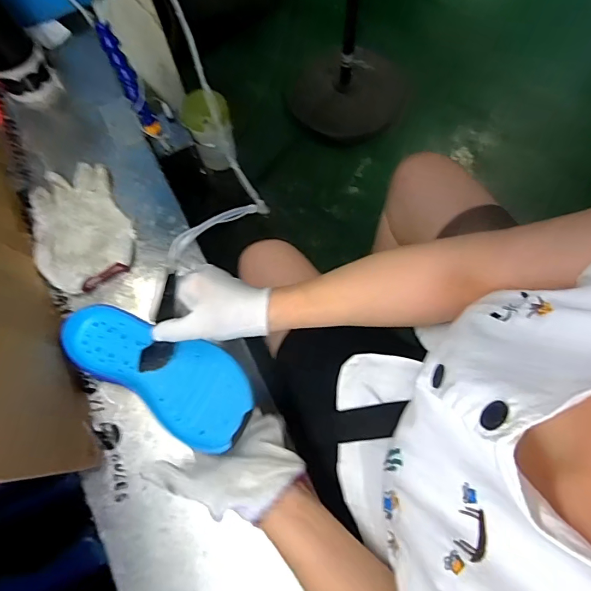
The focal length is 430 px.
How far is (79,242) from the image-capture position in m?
0.61

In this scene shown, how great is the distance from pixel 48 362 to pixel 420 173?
57.1 cm

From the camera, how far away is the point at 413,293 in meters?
0.41

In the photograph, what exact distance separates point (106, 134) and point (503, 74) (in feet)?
4.86

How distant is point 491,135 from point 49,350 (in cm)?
147.6

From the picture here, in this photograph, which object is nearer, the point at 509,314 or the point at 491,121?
the point at 509,314

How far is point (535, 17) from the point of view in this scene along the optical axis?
1.77 m

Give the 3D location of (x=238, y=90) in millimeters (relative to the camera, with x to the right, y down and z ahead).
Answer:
(-193, -699, 1467)

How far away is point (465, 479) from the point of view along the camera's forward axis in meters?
0.26

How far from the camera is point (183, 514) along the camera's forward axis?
0.52 meters

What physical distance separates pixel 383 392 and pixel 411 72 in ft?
4.76

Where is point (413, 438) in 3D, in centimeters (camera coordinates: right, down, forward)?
(8.6, 10.4, 31.5)

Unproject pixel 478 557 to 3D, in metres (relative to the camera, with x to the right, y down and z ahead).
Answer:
(0.098, 0.140, 0.229)

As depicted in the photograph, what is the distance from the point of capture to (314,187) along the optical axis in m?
1.45

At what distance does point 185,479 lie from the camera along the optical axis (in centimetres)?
43.1

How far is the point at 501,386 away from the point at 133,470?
0.46 meters

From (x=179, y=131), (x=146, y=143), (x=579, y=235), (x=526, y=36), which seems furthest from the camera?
(x=526, y=36)

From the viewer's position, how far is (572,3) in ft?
5.41

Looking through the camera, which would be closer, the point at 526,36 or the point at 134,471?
the point at 134,471

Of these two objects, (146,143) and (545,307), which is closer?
(545,307)

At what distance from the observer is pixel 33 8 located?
2.315 ft

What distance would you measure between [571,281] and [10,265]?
58.8cm

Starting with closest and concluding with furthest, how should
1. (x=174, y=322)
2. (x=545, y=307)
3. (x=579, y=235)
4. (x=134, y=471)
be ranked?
(x=545, y=307)
(x=579, y=235)
(x=174, y=322)
(x=134, y=471)
